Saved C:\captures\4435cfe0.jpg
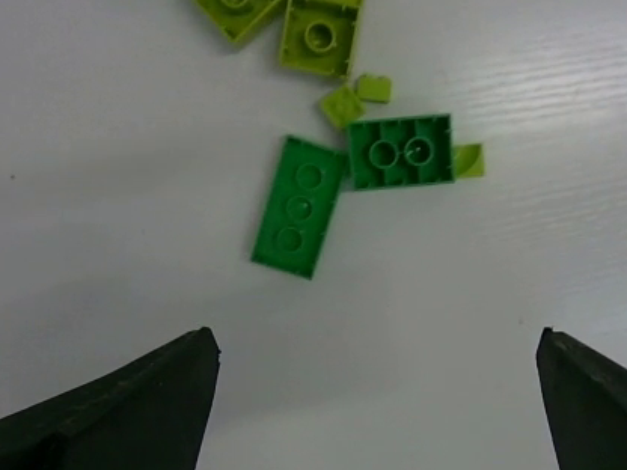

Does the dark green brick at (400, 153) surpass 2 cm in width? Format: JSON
{"estimate": true}

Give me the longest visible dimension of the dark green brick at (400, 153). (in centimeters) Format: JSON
{"estimate_cm": 4.8}

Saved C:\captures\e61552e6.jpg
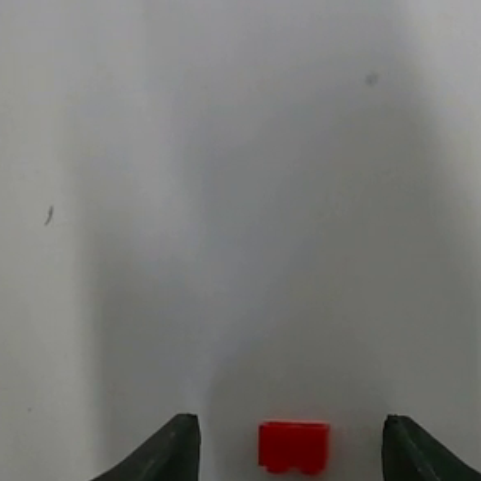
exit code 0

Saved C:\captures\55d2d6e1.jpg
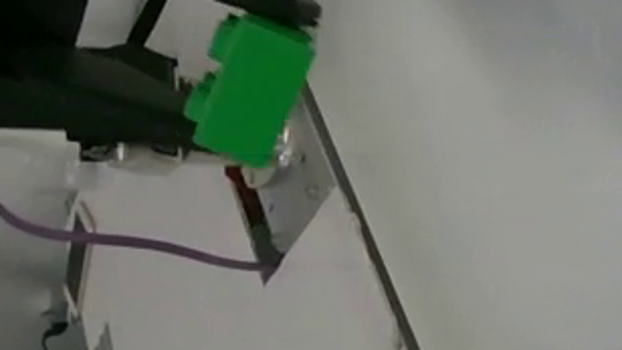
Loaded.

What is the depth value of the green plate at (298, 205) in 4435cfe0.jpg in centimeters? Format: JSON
{"estimate_cm": 28.4}

